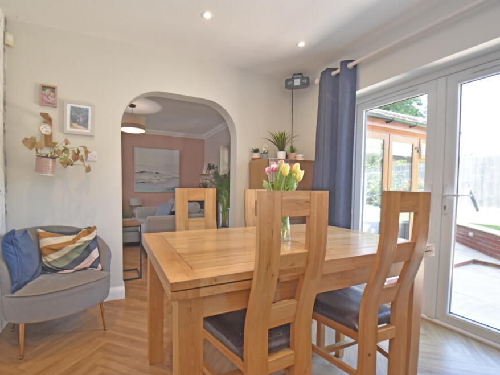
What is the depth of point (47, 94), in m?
1.989
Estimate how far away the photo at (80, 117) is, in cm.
209.5
